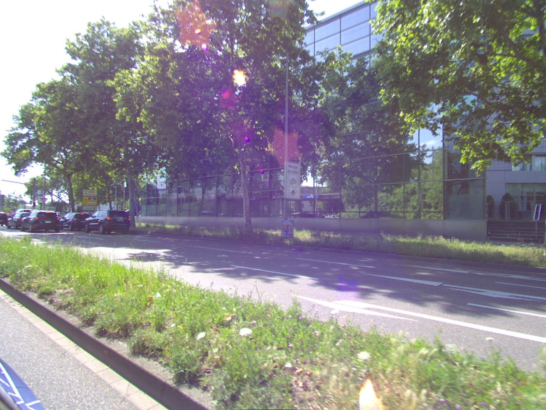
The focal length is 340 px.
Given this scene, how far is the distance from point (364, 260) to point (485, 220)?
12.4 metres

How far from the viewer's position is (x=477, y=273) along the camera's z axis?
31.0 ft

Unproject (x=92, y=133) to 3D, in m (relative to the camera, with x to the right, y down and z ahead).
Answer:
(-13.32, -5.15, 25.27)

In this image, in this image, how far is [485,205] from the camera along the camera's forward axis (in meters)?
20.1

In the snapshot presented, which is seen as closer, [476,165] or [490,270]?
[490,270]

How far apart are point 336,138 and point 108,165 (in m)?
26.0

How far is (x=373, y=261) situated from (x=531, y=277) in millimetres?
4416

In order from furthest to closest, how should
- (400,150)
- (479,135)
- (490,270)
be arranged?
(400,150) → (479,135) → (490,270)

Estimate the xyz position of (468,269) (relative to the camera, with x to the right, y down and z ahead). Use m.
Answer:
(5.96, 1.91, 10.33)

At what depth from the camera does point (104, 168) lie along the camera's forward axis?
114 feet

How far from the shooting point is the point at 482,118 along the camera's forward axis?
12298 millimetres

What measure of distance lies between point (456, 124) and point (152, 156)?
22689 mm

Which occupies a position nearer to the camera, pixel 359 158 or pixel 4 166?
pixel 359 158

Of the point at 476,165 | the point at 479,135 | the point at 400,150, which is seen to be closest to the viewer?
the point at 479,135

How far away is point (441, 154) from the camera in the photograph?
21.9 meters

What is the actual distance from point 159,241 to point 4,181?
37708mm

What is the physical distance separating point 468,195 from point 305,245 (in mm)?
11762

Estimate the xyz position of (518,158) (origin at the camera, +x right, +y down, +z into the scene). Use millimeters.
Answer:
(10386, -1901, 14331)

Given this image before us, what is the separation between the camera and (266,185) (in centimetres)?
3910

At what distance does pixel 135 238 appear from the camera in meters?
22.3

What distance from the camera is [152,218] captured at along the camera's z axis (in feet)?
153

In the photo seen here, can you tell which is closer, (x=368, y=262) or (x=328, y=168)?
(x=368, y=262)

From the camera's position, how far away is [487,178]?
1998cm
